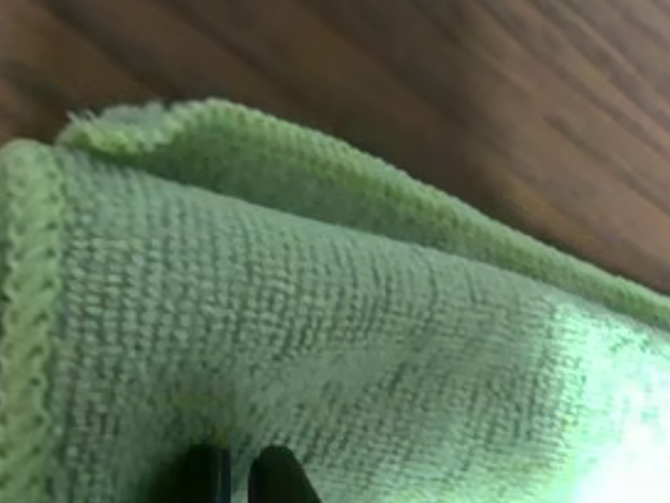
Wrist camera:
### How far away does the surface at x=271, y=496 sit from the point where this was shot?
7.9 cm

### How far from the camera would you say the surface at x=560, y=474 is?
13.3 cm

### From this vantage point, how far off is the surface at x=418, y=28?
12.6 cm

